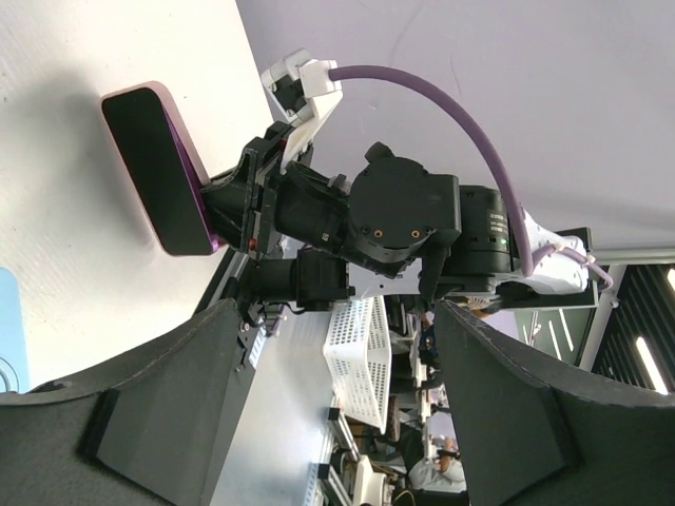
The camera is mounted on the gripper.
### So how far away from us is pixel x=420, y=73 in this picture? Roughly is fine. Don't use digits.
sixty-seven centimetres

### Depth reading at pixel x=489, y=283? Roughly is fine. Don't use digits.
thirty-two centimetres

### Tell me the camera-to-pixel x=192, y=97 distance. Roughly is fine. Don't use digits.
forty-seven centimetres

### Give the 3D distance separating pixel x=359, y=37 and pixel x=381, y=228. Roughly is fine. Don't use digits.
fifty-two centimetres

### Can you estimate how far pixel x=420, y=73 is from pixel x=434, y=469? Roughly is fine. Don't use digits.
four hundred six centimetres

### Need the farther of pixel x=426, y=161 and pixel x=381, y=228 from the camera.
pixel x=426, y=161

